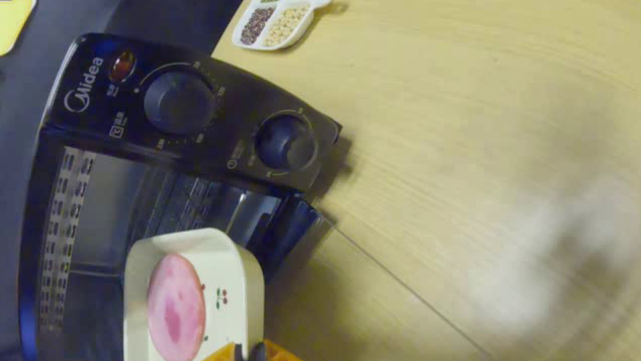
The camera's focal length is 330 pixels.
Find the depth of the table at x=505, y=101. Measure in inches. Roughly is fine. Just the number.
7
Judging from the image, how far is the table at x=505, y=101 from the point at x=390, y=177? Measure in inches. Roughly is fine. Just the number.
4
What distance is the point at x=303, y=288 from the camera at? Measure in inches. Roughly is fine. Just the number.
9
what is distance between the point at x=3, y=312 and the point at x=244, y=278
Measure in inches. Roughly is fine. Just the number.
33
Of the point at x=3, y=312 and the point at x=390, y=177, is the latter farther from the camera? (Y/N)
N
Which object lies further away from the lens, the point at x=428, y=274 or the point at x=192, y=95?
point at x=428, y=274
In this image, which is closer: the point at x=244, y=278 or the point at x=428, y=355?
point at x=244, y=278
